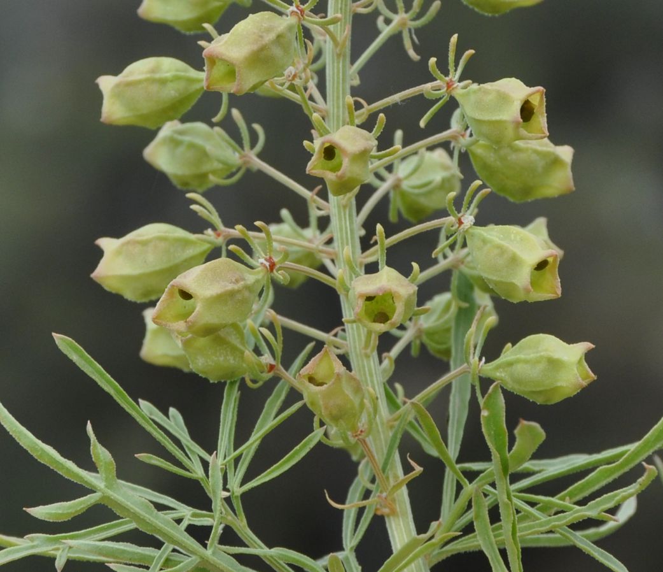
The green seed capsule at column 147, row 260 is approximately 6 mm in width.
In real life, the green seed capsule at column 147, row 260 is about 11 mm long.
